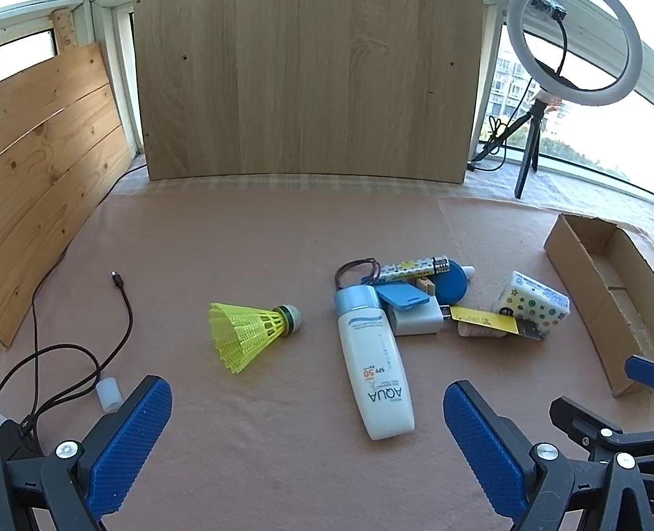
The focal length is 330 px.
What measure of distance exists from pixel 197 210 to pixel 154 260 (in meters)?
0.108

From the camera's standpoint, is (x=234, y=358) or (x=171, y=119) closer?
(x=234, y=358)

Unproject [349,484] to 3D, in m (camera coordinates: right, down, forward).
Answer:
(0.019, 0.163, 0.207)

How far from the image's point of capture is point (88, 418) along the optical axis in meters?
0.217

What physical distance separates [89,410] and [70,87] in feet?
1.556

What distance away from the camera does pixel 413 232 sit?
427 millimetres

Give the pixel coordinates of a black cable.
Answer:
[130, 321]

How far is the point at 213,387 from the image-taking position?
25.8cm

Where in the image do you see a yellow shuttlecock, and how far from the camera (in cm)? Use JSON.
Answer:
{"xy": [253, 330], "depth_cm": 25.6}

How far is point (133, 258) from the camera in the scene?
0.369 m

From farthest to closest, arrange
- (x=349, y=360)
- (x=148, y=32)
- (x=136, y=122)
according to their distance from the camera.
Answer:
(x=136, y=122) → (x=148, y=32) → (x=349, y=360)

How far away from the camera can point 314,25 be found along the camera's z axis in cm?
39.3

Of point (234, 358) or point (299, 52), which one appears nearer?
point (234, 358)

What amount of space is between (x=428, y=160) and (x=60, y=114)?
0.597m

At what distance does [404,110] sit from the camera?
1.548ft

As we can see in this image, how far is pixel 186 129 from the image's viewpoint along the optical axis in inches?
18.50

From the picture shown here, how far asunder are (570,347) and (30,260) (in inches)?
26.71

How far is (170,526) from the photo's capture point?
0.167 metres

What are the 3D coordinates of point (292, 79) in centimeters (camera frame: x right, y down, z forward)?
(-4.9, -28.1, 44.0)

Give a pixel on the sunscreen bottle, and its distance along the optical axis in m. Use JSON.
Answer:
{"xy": [373, 366], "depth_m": 0.257}
